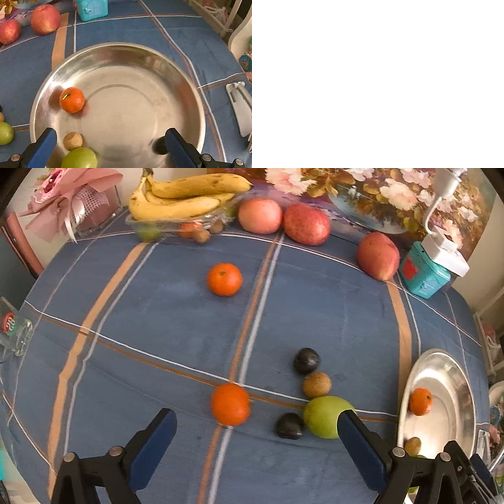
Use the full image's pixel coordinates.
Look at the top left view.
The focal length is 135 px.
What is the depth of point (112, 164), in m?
0.154
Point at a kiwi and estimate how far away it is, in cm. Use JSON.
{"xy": [72, 140], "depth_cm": 15.3}
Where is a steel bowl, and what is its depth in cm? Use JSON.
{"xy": [187, 81], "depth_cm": 16.7}
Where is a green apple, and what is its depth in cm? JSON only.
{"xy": [78, 167], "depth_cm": 12.6}
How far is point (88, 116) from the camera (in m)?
0.187
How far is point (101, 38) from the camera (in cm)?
24.8
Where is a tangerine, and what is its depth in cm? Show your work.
Position in the image: (72, 100)
Edge pixels: (59, 105), (84, 95)
Size in the image = √((84 − 59)² + (105 − 95)²) = 27 px
Physical size ≈ 3.5 cm
Distance = focal length × physical size / size in the image = 135 × 3.5 / 27 = 17.5 cm
